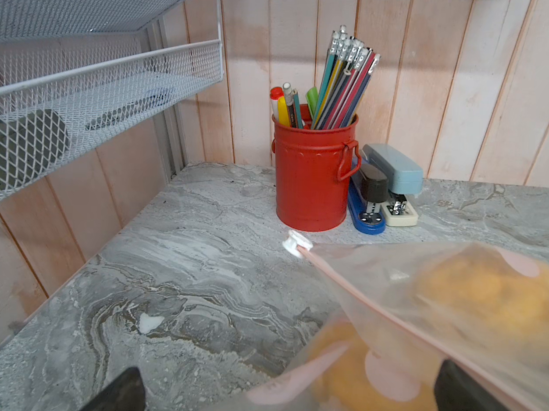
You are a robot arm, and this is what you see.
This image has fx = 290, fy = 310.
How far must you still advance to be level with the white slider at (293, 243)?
approximately 21.2 cm

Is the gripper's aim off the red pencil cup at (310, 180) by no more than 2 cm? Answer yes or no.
no

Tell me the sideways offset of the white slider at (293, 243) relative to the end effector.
right by 0.4 cm

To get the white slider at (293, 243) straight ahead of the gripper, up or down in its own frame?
down

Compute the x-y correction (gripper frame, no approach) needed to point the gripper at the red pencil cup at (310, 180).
right by 2.2 cm, down by 2.8 cm

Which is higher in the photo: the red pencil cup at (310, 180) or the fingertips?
the red pencil cup at (310, 180)

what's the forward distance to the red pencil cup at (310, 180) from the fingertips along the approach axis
approximately 22.8 cm

